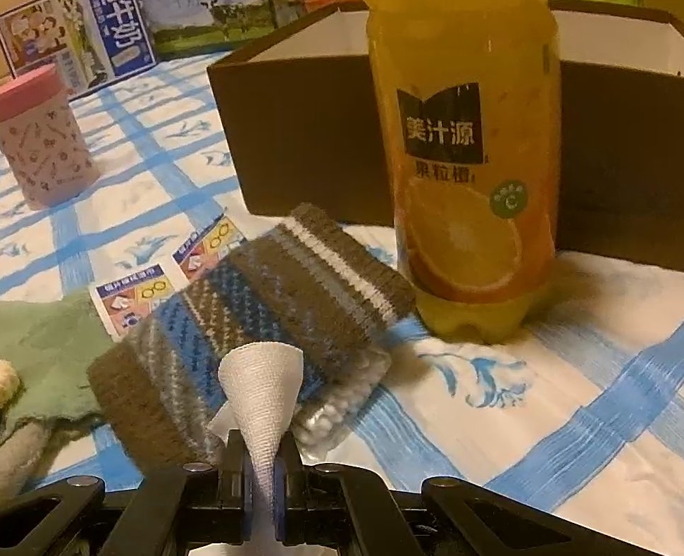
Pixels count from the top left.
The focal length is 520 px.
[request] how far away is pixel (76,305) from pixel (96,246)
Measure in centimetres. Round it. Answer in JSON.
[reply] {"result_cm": 14}
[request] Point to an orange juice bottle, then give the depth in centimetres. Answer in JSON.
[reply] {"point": [462, 113], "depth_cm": 20}
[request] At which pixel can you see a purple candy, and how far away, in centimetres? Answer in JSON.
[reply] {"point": null, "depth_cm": null}
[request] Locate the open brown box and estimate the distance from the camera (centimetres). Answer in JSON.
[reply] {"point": [649, 162], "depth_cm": 25}
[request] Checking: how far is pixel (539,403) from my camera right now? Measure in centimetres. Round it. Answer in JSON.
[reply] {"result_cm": 22}
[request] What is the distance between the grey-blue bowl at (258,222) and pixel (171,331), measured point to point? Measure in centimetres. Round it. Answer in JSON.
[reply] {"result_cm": null}
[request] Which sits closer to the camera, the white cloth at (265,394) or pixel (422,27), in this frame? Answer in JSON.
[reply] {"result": "white cloth at (265,394)"}
